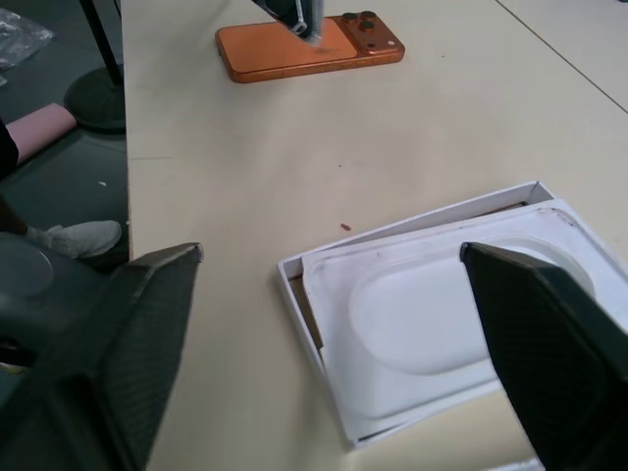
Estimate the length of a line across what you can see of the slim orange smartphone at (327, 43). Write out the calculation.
True size ~ 15.7 cm
Edge pixels: (222, 56), (394, 36)
Size in the image = sqrt((394 - 222)**2 + (56 - 36)**2) = 173 px
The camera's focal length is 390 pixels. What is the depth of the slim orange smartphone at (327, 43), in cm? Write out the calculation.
Distance = focal length * true size / size in the image = 390 * 15.7 / 173 = 35.4 cm
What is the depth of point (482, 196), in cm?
24.3
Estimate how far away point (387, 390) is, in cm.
17.4
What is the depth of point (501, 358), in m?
0.083
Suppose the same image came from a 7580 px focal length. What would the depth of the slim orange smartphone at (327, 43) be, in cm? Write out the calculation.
Distance = focal length * true size / size in the image = 7580 * 15.7 / 173 = 687.9 cm
